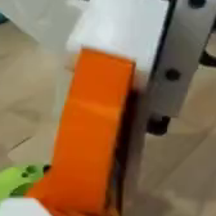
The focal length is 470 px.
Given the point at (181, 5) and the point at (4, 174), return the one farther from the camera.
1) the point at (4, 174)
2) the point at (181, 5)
1
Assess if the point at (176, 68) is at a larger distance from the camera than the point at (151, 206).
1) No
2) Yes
1
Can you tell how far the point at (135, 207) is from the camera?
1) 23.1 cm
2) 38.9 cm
2
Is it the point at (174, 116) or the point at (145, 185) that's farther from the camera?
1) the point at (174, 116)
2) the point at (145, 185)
2
